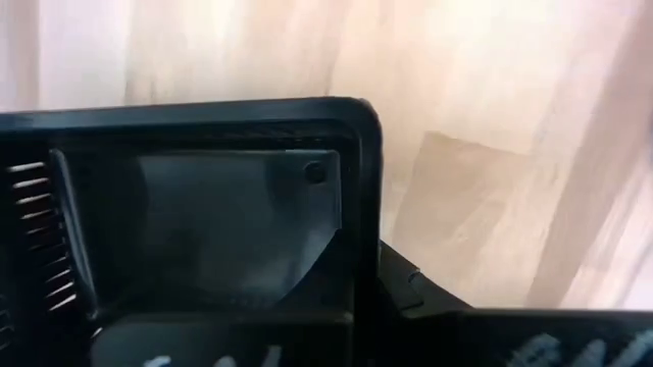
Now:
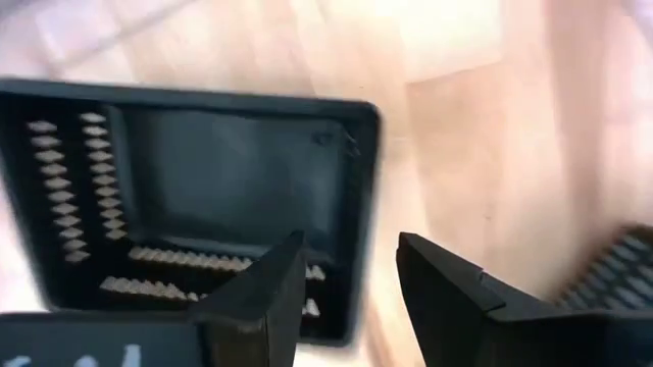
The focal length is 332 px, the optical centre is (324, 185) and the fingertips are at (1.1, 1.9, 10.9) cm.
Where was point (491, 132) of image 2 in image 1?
[483, 220]
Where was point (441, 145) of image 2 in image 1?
[430, 210]
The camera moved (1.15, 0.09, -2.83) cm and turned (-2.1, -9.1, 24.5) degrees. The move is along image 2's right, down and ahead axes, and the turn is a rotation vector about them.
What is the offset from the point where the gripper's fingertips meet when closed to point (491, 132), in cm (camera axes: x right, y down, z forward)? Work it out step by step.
Same point in image 1: (483, 220)
Lens distortion: small
Corrected for the turn = (483, 220) rotated by (2.1, 9.1, -24.5) degrees = (550, 123)
Shift in x = 550 - 491 = 59 px
Pixels from centre = 550 - 324 = 226 px
Depth = (focal length · move right - pixels from centre · move ahead) / shift = (332 · 1.15 - 226 · (-2.83)) / 59 = (381.8 - (-639.58)) / 59 = 1021.38 / 59 = 17.3 cm
Right of the camera = (x - centre x) · depth / focal length = (491 - 324) · 17.3 / 332 = 8.7 cm
Down from the camera = (y - centre y) · depth / focal length = (132 - 185) · 17.3 / 332 = -2.8 cm
Offset = (right, down, depth) - fingertips = (8.7, -2.8, 17.3) - (1.1, 1.9, 10.9) = (7.6, -4.7, 6.4) cm
Would closing now pinch that exact spot? no
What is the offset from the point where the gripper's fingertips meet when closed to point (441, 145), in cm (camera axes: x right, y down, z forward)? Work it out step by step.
Same point in image 1: (430, 210)
Lens distortion: small
Corrected for the turn = (430, 210) rotated by (2.1, 9.1, -24.5) degrees = (488, 138)
Shift in x = 488 - 441 = 47 px
Pixels from centre = 488 - 324 = 164 px
Depth = (focal length · move right - pixels from centre · move ahead) / shift = (332 · 1.15 - 164 · (-2.83)) / 47 = (381.8 - (-464.12)) / 47 = 845.92 / 47 = 18.0 cm
Right of the camera = (x - centre x) · depth / focal length = (441 - 324) · 18.0 / 332 = 6.3 cm
Down from the camera = (y - centre y) · depth / focal length = (145 - 185) · 18.0 / 332 = -2.2 cm
Offset = (right, down, depth) - fingertips = (6.3, -2.2, 18.0) - (1.1, 1.9, 10.9) = (5.2, -4.1, 7.1) cm
Would closing now pinch that exact spot? no
